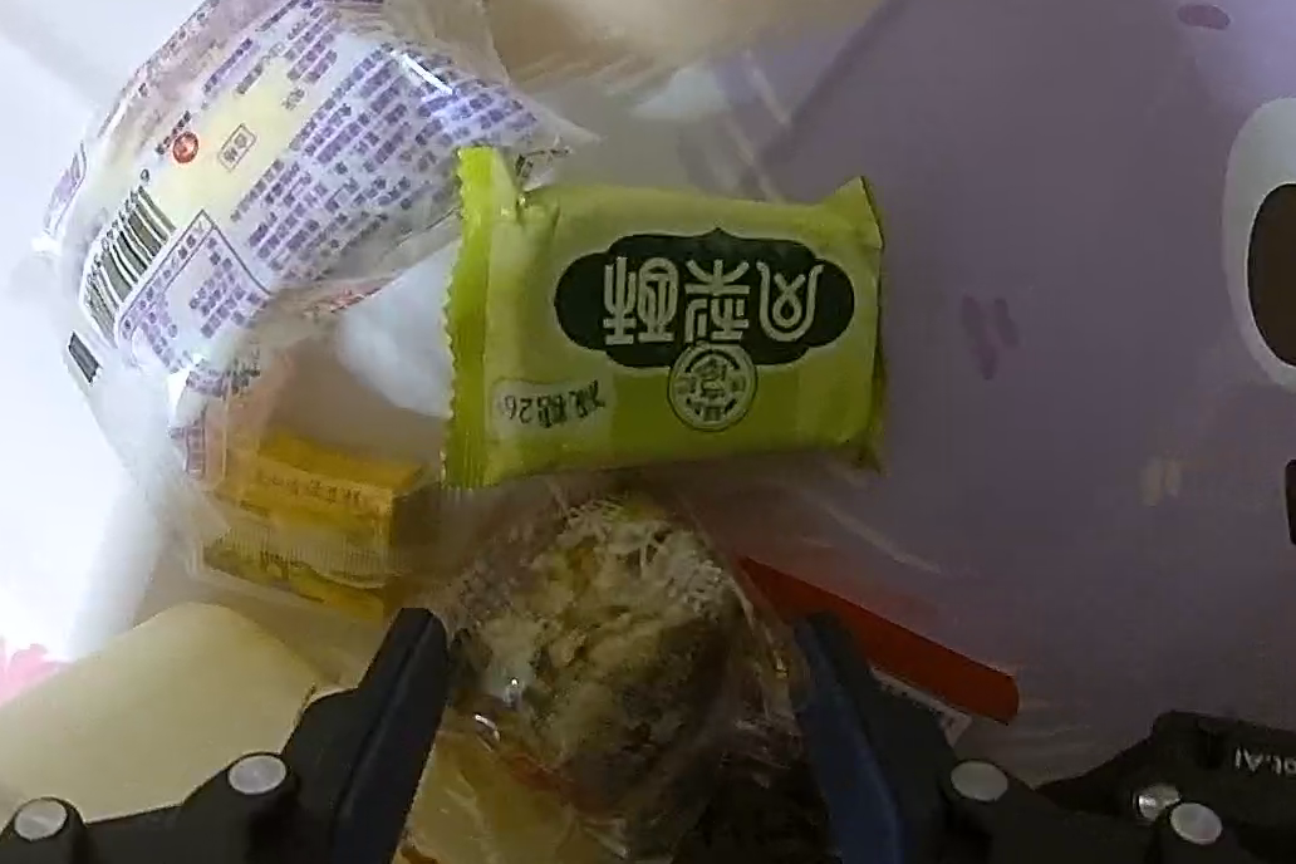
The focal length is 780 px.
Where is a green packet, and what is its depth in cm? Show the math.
Pixel: (677, 325)
Edge pixels: (661, 464), (666, 190)
Span in pixels = √((666 - 661)² + (464 - 190)²) = 274 px
Actual span ≈ 3.9 cm
Distance = focal length × actual span / span in pixels = 780 × 3.9 / 274 = 11.1 cm
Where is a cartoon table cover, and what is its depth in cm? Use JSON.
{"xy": [1177, 84], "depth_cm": 11.3}
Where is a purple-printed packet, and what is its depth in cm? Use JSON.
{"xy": [263, 186], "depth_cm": 9.8}
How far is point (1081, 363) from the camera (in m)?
0.127
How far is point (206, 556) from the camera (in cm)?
13.4
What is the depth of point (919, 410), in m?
0.133
